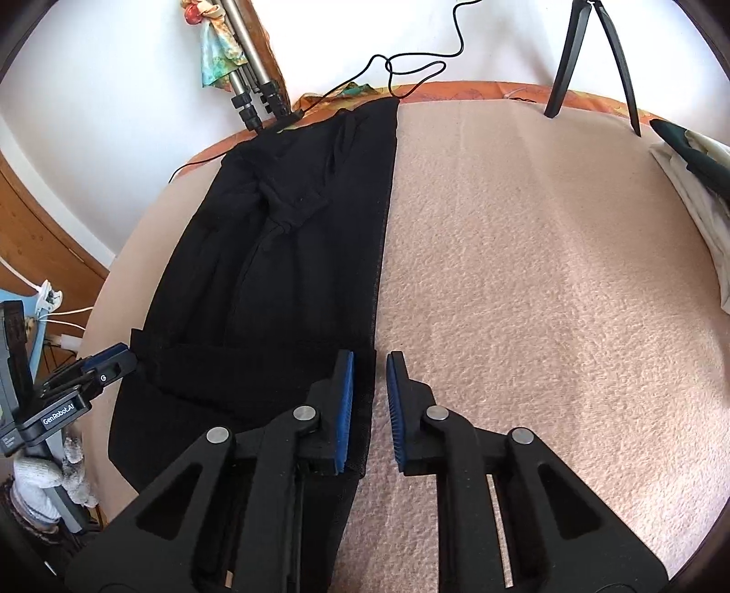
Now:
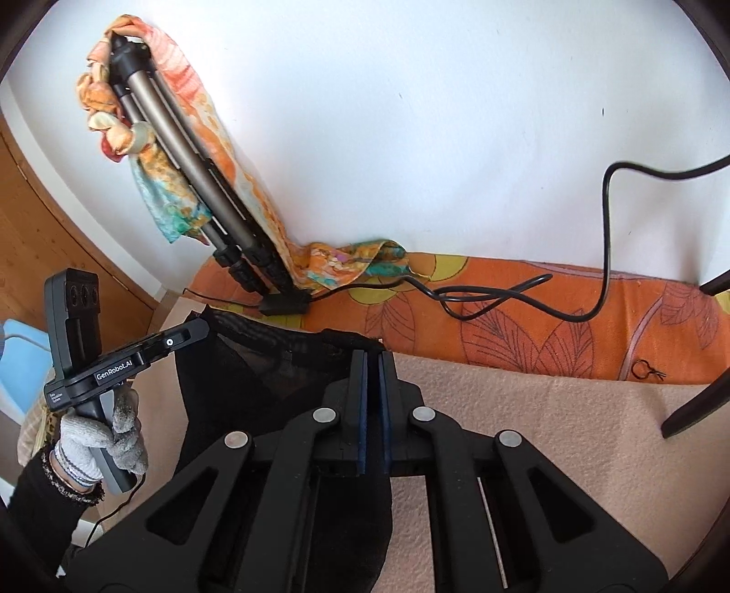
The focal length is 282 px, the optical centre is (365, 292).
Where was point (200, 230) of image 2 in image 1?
[229, 76]
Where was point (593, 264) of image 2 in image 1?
[477, 79]
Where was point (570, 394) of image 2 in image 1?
[467, 103]
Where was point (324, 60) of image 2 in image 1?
out of view
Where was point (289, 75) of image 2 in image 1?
out of view
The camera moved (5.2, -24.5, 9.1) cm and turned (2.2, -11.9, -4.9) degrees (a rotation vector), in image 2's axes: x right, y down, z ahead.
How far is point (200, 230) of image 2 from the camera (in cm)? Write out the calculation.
Match in image 1: (229, 76)
Lens distortion: too large to triangulate
Depth by eye ≈ 22.4 cm
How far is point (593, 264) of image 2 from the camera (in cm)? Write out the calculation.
Match in image 1: (477, 79)
Lens distortion: too large to triangulate
Depth by eye ≈ 16.2 cm
